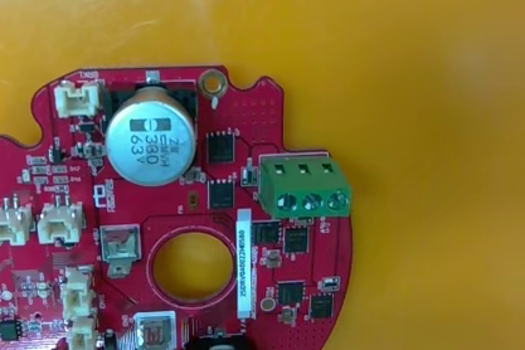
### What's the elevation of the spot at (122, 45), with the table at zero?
0.0 centimetres

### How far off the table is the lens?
10.6 centimetres

